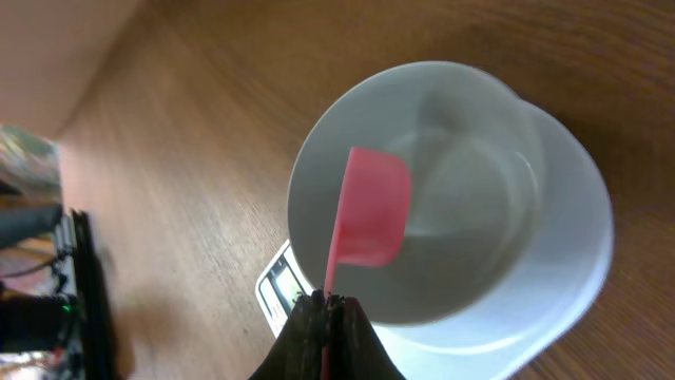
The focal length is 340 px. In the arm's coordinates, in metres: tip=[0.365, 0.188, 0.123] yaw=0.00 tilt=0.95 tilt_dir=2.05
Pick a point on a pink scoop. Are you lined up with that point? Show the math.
Pink scoop: pixel (373, 204)
Where the gripper would land if lowered vertically: (402, 318)
Gap right in the image ~ 0.007 m (measured parallel to the ground, though from here the point appears left of the landing spot)
Gap up in the image ~ 0.036 m
Image right, in the arm's axes = (cos(yaw), sin(yaw)) = (cos(0.00), sin(0.00)) = (1.000, 0.000)
Image up, in the arm's axes = (-sin(yaw), cos(yaw)) = (0.000, 1.000)
Move = gap right * image right + gap up * image up = 0.007 * (1.000, 0.000) + 0.036 * (0.000, 1.000) = (0.007, 0.036) m
Target = tip + move = (0.365, 0.188) + (0.007, 0.036) = (0.372, 0.224) m
Length of the move = sqrt(0.007**2 + 0.036**2) = 0.037 m
Lined up (within 0.02 m)? 0.037 >= 0.02, so no
